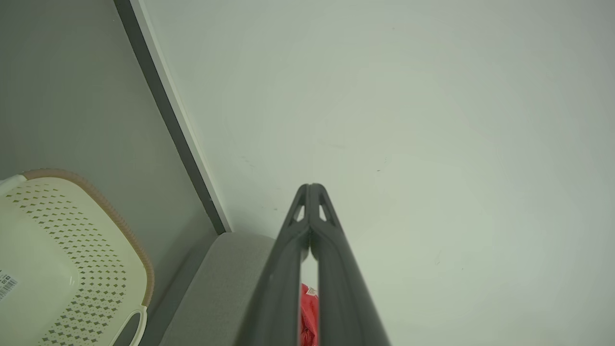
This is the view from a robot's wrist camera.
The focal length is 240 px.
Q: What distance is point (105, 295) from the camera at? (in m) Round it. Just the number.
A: 0.39
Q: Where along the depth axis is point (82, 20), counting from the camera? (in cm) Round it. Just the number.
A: 43
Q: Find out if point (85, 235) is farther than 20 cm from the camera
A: Yes
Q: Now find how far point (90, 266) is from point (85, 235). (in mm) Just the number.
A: 72
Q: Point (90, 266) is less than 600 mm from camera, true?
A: Yes
